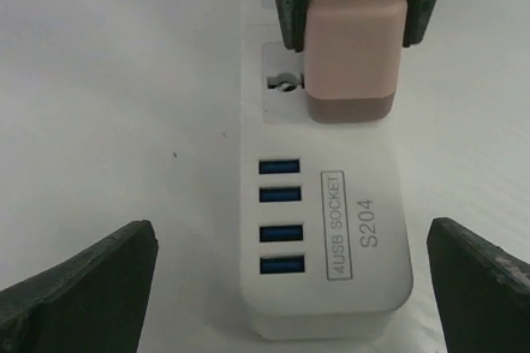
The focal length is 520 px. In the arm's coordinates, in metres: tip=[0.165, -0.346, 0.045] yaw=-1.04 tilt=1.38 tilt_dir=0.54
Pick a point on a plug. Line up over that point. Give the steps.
Plug: at (357, 21)
Where the gripper would land: (292, 232)
Gap right in the image ~ 0.018 m
Gap up in the image ~ 0.038 m
Image right, in the arm's axes = (cos(yaw), sin(yaw)) = (cos(-1.04), sin(-1.04)) = (0.506, -0.862)
Image up, in the arm's axes = (-sin(yaw), cos(yaw)) = (0.862, 0.506)
Move = gap right * image right + gap up * image up = 0.018 * (0.506, -0.862) + 0.038 * (0.862, 0.506) = (0.042, 0.004) m
Target = tip + move = (0.165, -0.346) + (0.042, 0.004) = (0.207, -0.342) m
Distance to move = sqrt(0.042**2 + 0.004**2) = 0.042 m
Already lined up (within 0.02 m)? 0.042 >= 0.02, so no
